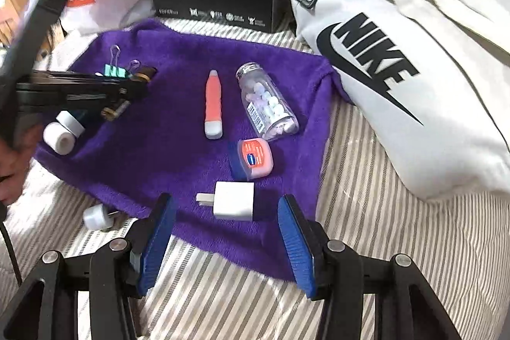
grip width for the white charger	27 millimetres
depth at the white roll at (57, 136)	210 millimetres
camera-to-soft purple towel distance	223 millimetres
